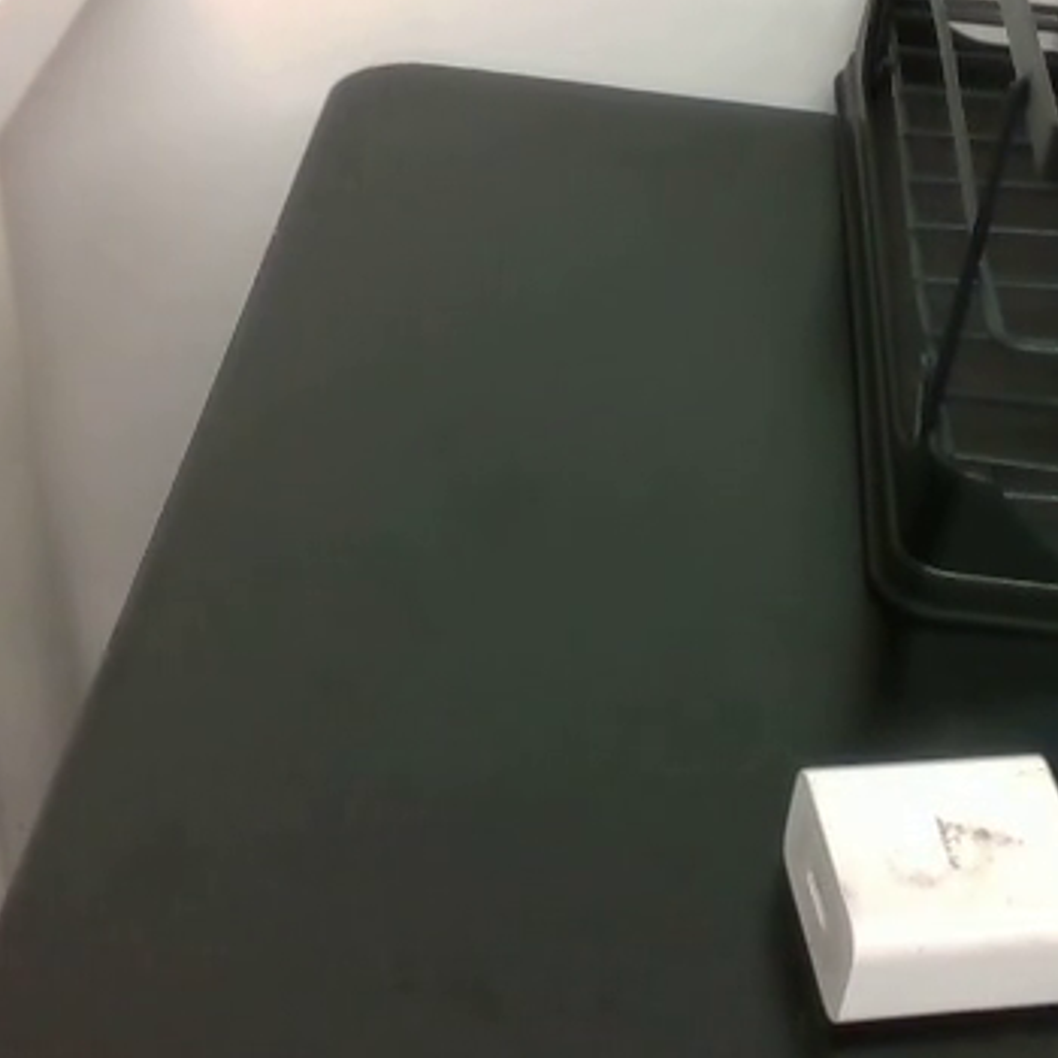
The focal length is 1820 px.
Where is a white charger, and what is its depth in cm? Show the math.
Pixel: (944, 884)
Endpoints: (961, 759), (983, 1009)
Size in pixels = √((983 - 961)² + (1009 - 759)²) = 251 px
True size ≈ 5.1 cm
Depth = focal length · true size / size in pixels = 1820 · 5.1 / 251 = 37.0 cm
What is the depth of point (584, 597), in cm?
45.7
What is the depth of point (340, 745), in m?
0.409
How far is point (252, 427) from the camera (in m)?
0.499
